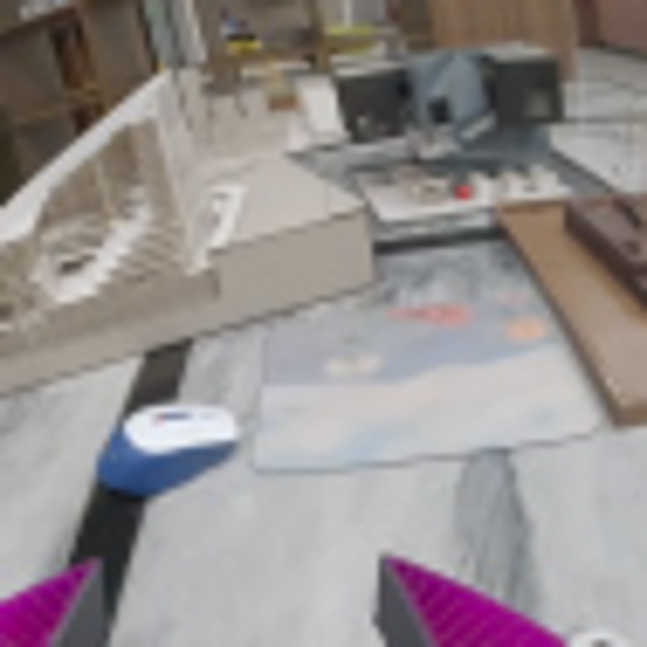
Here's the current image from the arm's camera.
Say the depth of the long white building model near <106, 258>.
a: 5.39 metres b: 0.57 metres c: 1.21 metres d: 2.55 metres
-> b
What's the depth of the point at <216, 499> in this frame?
a: 0.39 metres b: 0.18 metres
-> a
Depth to the point at <127, 354>, please.
a: 1.01 metres b: 0.58 metres
-> b
